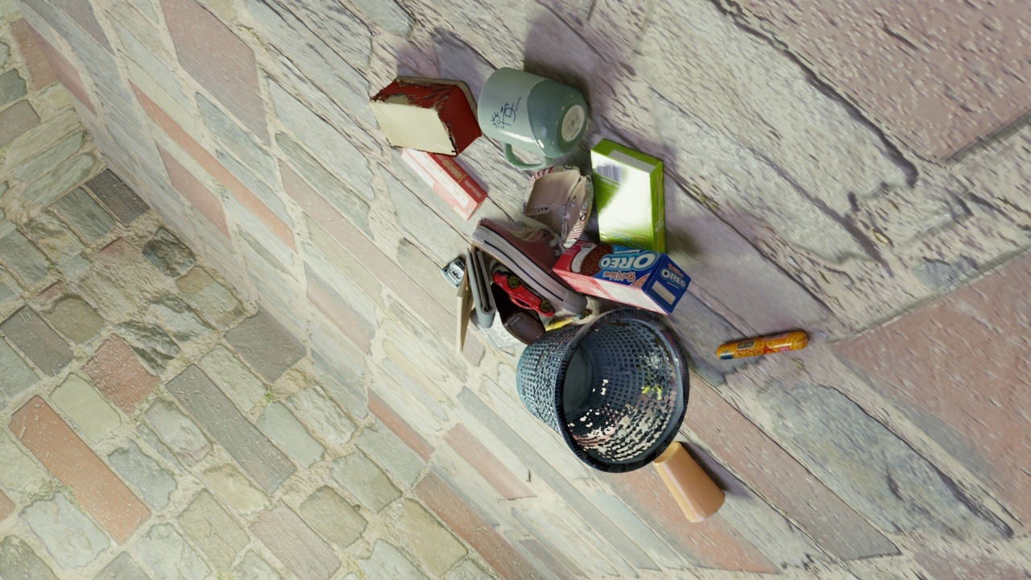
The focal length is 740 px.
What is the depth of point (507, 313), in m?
1.227
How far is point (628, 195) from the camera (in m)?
0.884
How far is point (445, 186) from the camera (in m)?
1.155
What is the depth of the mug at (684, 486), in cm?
127.3
